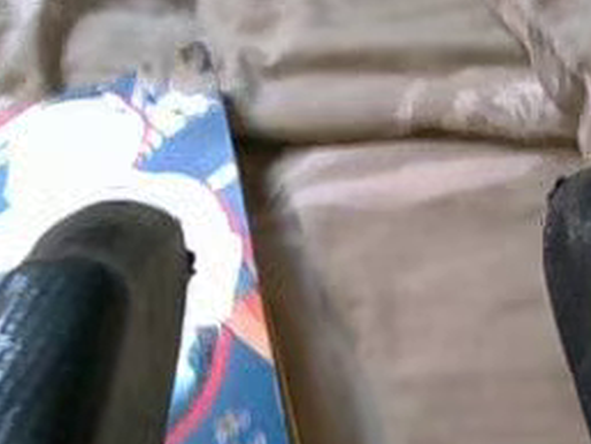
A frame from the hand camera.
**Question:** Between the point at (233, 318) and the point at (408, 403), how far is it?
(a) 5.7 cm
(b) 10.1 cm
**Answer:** (a)

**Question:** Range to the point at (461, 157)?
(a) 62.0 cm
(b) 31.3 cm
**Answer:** (b)

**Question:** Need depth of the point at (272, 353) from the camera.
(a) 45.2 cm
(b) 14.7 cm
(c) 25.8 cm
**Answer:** (c)

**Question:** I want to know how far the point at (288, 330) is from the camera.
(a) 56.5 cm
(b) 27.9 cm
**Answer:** (b)

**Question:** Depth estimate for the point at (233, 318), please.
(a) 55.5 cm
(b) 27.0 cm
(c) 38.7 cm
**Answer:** (b)

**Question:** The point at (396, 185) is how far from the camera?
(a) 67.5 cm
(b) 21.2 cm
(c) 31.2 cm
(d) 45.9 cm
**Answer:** (c)

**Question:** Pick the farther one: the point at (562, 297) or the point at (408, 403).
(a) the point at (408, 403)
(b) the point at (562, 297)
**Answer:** (a)

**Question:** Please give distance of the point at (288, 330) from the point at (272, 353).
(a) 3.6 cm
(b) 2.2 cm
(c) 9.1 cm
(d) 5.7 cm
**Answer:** (b)

